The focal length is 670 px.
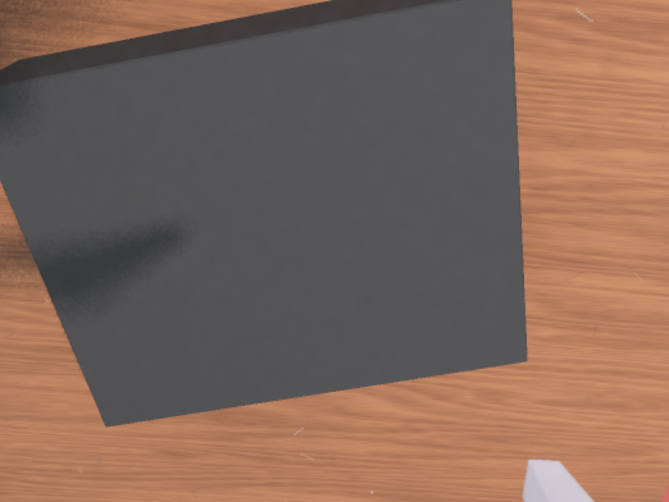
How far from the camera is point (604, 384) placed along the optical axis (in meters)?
0.366

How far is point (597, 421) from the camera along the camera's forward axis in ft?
1.239

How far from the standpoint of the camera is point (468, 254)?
264 millimetres

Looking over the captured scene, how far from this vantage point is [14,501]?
389 millimetres

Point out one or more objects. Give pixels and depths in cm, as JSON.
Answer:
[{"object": "box", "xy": [274, 199], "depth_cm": 25.0}]

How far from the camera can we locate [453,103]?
0.774 ft

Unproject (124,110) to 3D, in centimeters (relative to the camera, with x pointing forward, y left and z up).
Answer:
(23.2, 7.2, 4.9)

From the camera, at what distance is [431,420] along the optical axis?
0.373 metres

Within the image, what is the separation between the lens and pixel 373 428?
37.4cm

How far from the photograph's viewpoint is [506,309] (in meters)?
0.277

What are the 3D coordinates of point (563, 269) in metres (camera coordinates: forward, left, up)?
(0.331, -0.112, -0.009)
